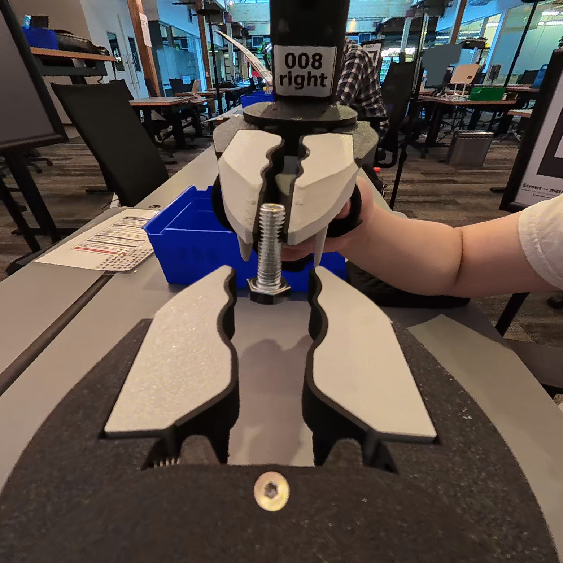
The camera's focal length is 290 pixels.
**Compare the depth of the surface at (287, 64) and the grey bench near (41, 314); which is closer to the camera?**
the surface at (287, 64)

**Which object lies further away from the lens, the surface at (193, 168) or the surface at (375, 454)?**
the surface at (193, 168)

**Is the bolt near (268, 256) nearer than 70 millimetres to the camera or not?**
no

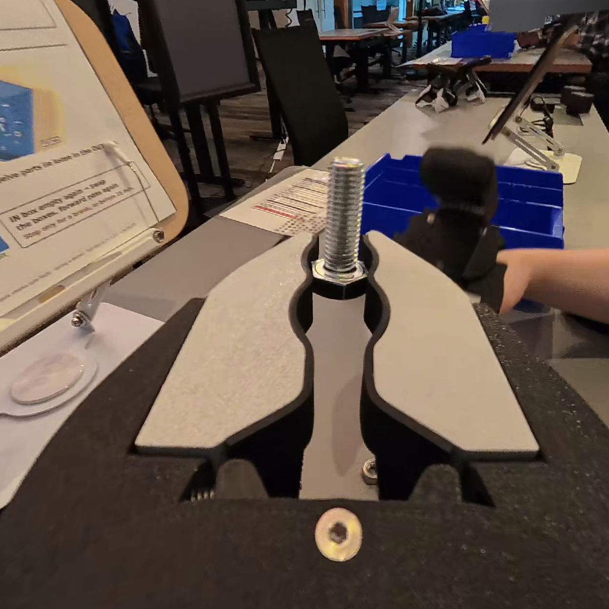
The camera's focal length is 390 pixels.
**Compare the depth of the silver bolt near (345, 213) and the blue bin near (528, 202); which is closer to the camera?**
the silver bolt

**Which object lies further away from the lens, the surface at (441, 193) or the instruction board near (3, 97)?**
the instruction board near (3, 97)

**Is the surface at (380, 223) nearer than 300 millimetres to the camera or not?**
no

